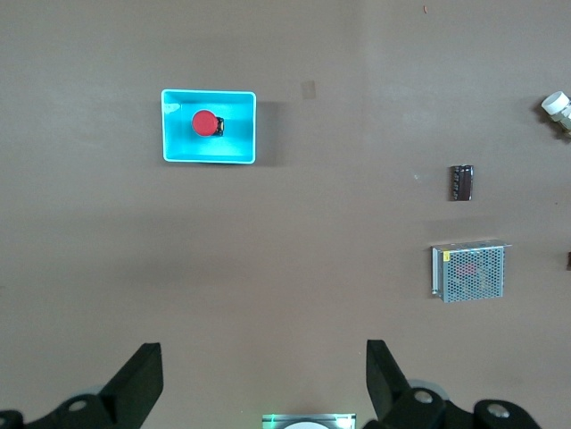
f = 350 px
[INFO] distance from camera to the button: 52 cm.
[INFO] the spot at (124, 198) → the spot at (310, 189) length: 34 cm.
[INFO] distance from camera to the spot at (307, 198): 62 cm.
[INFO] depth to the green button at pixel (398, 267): No green button in this image.
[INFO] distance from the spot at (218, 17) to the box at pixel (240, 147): 21 cm.
